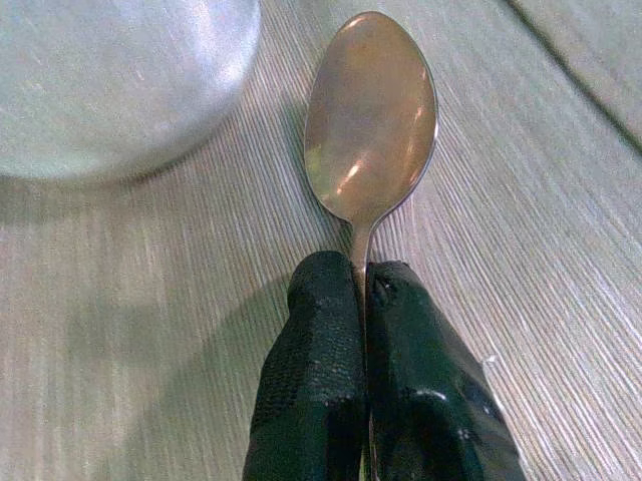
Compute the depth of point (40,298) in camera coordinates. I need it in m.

0.123 metres, roughly.

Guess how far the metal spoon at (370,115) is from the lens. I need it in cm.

Depth: 11.2 centimetres.

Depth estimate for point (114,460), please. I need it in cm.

Approximately 10.3 centimetres.

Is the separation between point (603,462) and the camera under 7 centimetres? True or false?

false

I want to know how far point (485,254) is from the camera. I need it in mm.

Somewhere near 116 millimetres.

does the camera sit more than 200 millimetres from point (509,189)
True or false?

false

